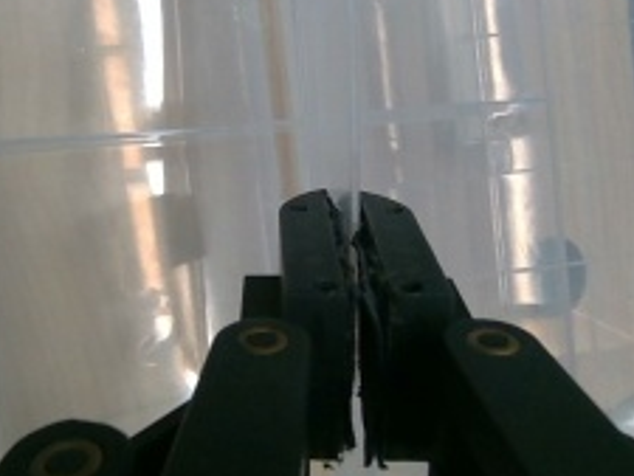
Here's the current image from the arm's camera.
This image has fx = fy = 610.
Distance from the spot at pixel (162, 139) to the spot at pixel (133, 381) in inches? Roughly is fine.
5 inches

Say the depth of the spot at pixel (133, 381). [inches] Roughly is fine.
11 inches

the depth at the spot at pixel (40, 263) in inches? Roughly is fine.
10 inches

